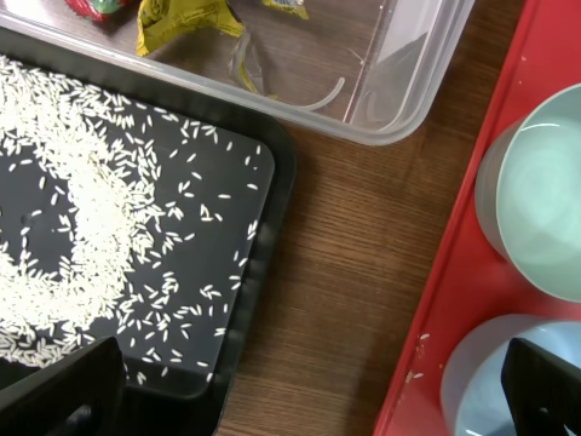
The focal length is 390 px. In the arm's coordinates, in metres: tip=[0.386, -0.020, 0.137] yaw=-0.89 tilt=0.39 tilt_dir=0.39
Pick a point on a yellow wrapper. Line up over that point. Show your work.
Yellow wrapper: pixel (179, 22)
Going straight down, the gripper lands at: (287, 254)
Gap right in the picture ≈ -0.054 m
Gap up in the picture ≈ 0.119 m
Picture right, in the arm's axes = (cos(yaw), sin(yaw)) = (cos(-0.89), sin(-0.89)) = (0.629, -0.777)
Picture up, in the arm's axes = (-sin(yaw), cos(yaw)) = (0.777, 0.629)
Move = gap right × picture right + gap up × picture up = -0.054 × (0.629, -0.777) + 0.119 × (0.777, 0.629) = (0.058, 0.117) m
Target = tip + move = (0.386, -0.020) + (0.058, 0.117) = (0.444, 0.097) m
Distance to move = √(0.058² + 0.117²) = 0.131 m
Already lined up (within 0.02 m)? 0.131 ≥ 0.02, so no
